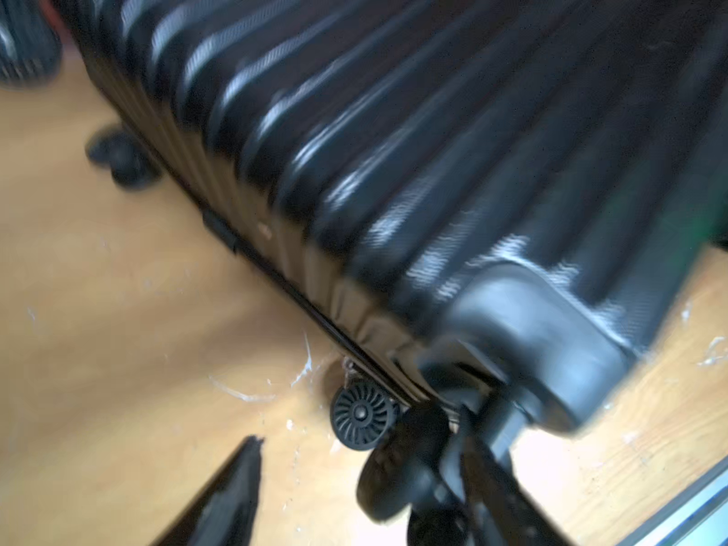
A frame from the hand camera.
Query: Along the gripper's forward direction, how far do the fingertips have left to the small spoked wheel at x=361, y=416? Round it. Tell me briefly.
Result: Still 13 centimeters.
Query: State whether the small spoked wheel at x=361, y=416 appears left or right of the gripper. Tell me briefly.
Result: Right for the small spoked wheel at x=361, y=416.
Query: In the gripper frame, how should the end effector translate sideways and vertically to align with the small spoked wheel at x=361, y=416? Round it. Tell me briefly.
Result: You'd move 1 centimeter right and 14 centimeters down.
